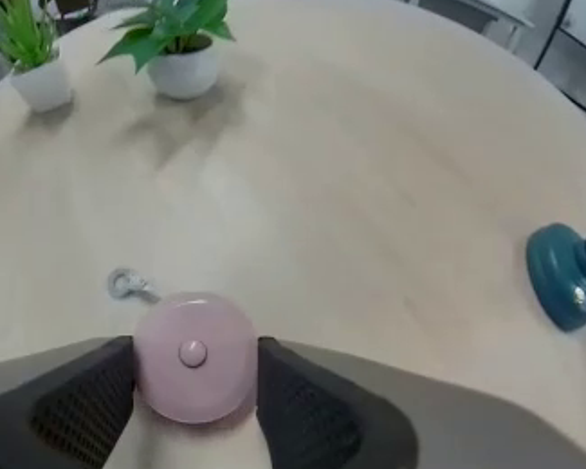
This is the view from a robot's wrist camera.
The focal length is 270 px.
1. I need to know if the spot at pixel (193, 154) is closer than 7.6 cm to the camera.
No.
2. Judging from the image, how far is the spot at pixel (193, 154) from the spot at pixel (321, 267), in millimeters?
Roughly 115 mm.
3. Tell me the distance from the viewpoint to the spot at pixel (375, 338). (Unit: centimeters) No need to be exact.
Around 14 cm.
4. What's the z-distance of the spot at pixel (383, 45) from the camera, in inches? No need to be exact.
It's roughly 13 in from the lens.
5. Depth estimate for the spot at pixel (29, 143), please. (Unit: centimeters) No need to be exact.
Its depth is about 15 cm.
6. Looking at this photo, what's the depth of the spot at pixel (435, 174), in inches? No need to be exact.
Maybe 8 in.
